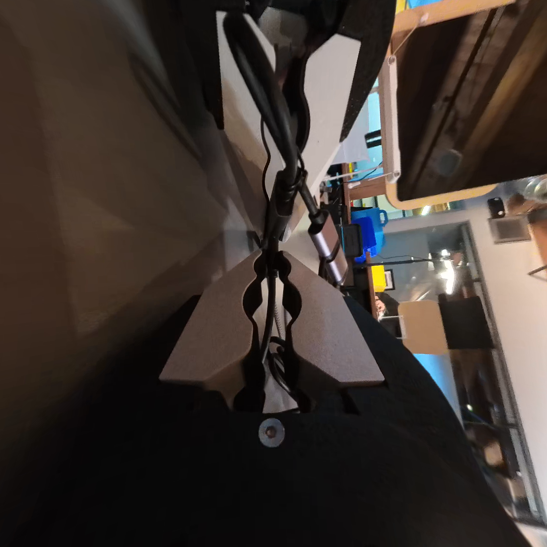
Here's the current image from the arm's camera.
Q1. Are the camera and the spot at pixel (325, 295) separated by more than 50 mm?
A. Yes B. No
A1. A.

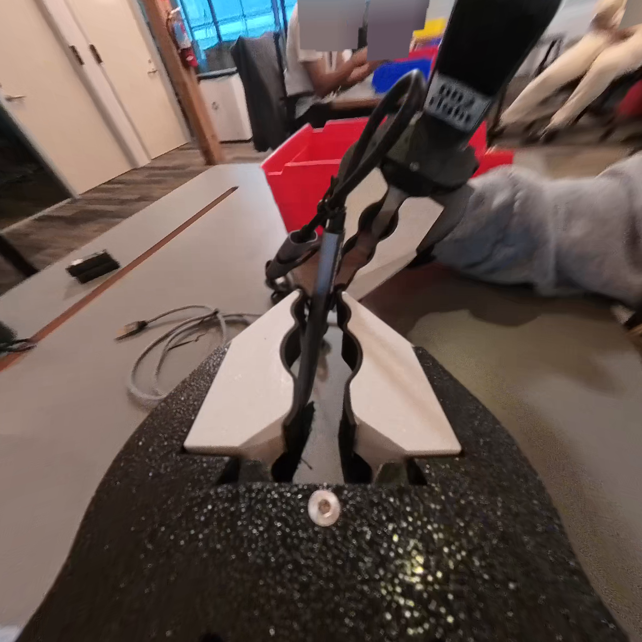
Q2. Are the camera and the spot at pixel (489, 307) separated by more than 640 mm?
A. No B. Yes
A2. A.

